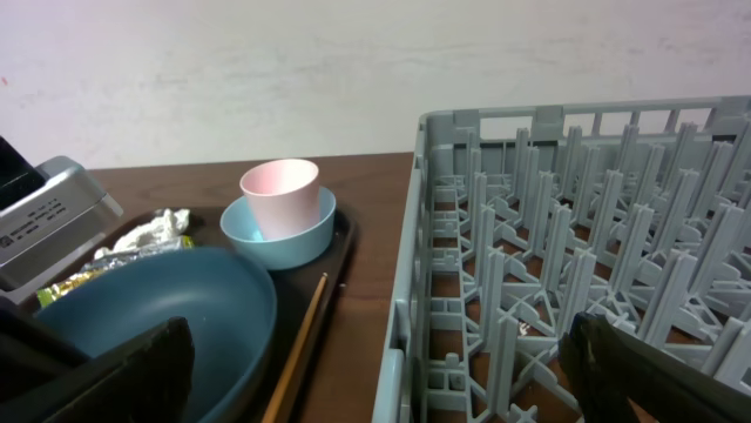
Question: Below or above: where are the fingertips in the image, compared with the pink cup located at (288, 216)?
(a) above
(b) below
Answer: b

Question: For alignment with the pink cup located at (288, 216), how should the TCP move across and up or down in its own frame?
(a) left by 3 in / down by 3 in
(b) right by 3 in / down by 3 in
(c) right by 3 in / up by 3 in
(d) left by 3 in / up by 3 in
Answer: a

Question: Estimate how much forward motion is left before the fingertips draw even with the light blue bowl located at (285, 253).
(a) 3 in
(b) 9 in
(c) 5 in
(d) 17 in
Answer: b

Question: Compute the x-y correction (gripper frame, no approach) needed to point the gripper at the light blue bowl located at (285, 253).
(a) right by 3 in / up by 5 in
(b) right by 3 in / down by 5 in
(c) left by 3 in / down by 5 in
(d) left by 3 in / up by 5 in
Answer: c

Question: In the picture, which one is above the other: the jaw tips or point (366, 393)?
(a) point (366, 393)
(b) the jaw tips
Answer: b

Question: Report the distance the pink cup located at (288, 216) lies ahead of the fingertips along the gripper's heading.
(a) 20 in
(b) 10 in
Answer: b

